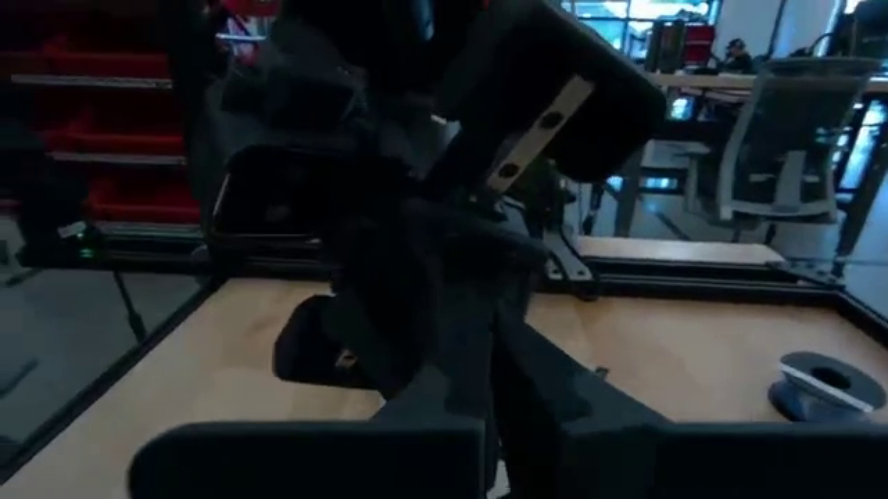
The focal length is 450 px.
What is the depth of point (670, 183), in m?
2.406
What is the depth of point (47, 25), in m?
1.845
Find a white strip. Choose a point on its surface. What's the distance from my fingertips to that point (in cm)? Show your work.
Where the fingertips would meet: pixel (491, 327), depth ~ 10.9 cm
White strip: pixel (577, 89), depth ~ 12.2 cm
Forward = object depth - fingertip depth = 12.2 - 10.9 = 1.3 cm
Right of the fingertips ~ 2.5 cm
Down from the fingertips ~ -6.3 cm
Distance = sqrt(forward**2 + right**2 + down**2) = sqrt(1.3**2 + 2.5**2 + (-6.3)**2) = 6.9 cm
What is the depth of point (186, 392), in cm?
37.5
